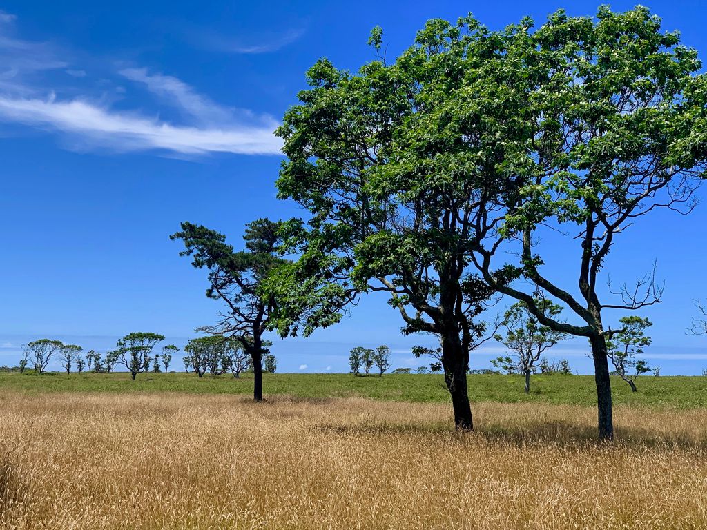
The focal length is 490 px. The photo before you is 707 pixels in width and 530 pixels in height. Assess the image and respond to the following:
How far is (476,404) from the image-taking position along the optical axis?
29.5 m

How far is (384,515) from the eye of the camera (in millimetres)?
6531

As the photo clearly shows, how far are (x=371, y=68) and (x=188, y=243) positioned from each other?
2073 centimetres

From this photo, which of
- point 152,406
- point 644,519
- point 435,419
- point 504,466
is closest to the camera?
point 644,519

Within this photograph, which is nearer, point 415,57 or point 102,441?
point 102,441

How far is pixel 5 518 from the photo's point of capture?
6.47 meters

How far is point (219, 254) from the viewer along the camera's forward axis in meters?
33.8

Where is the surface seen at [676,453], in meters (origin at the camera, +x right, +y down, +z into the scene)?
(7.45, 4.36, 11.26)

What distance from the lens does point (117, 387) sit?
5256cm

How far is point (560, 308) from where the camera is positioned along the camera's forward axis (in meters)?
44.6

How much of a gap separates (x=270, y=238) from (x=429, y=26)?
2073 cm

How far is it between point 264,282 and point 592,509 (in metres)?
13.5

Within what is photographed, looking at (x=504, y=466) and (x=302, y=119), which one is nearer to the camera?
(x=504, y=466)

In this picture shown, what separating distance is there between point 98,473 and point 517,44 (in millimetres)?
17165

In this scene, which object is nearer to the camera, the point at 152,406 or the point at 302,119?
the point at 302,119

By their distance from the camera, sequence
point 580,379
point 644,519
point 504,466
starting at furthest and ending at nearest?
point 580,379
point 504,466
point 644,519

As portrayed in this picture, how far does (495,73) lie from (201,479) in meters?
14.1

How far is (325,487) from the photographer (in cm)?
801

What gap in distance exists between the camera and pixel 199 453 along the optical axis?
10859 millimetres

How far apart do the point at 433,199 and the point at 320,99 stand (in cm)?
611

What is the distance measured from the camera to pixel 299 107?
1833 cm

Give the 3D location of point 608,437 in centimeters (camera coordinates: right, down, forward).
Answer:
(778, 528, 1489)

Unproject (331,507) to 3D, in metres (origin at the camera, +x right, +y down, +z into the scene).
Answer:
(-0.31, 3.40, 6.84)
